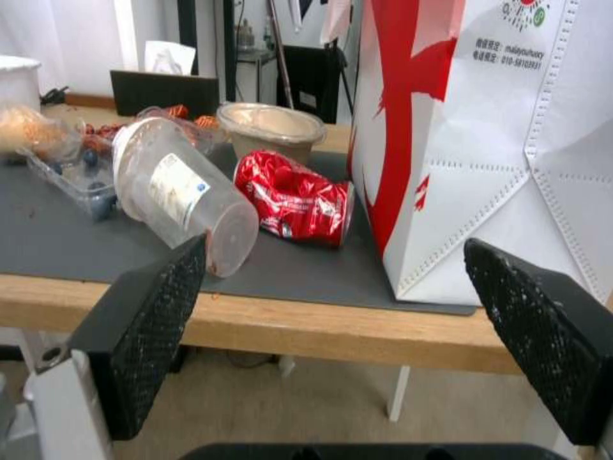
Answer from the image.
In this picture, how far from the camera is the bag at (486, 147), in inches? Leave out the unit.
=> 9.0
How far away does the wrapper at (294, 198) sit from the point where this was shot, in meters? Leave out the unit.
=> 0.333
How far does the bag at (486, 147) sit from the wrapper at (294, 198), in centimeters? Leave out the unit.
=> 18.1
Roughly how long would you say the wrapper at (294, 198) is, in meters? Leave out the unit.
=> 0.137
